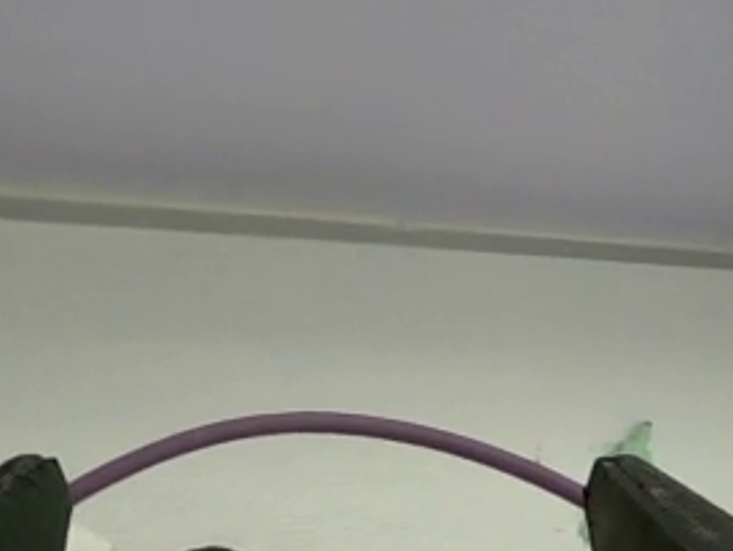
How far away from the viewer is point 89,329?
0.637m

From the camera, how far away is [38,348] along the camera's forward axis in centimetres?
61.5

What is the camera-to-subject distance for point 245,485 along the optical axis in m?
0.587

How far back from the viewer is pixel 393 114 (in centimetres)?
74.7

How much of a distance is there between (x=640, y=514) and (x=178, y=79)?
611mm

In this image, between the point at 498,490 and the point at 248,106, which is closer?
the point at 498,490

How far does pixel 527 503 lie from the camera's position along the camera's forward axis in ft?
2.091

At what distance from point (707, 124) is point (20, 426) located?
549 millimetres

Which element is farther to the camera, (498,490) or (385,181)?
(385,181)

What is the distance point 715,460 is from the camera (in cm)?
71.4

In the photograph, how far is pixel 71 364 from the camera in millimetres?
614

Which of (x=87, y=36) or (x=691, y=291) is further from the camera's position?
(x=691, y=291)

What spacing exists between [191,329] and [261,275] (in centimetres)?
7.4

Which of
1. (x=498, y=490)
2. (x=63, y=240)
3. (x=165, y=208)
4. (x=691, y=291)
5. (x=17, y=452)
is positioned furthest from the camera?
(x=691, y=291)

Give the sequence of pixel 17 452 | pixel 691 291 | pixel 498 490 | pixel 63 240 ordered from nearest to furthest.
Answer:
1. pixel 17 452
2. pixel 498 490
3. pixel 63 240
4. pixel 691 291

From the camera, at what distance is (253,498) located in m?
0.583

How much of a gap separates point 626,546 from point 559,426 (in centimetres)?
57.9

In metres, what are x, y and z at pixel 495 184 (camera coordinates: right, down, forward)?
(0.099, -0.069, 0.816)

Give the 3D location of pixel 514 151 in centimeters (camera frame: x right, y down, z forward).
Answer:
(11.0, -9.1, 79.5)

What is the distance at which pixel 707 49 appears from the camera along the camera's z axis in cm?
76.2

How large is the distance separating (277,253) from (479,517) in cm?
23.4

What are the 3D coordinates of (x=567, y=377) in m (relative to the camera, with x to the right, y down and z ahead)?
(0.140, 0.072, 0.730)

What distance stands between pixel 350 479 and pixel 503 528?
97mm
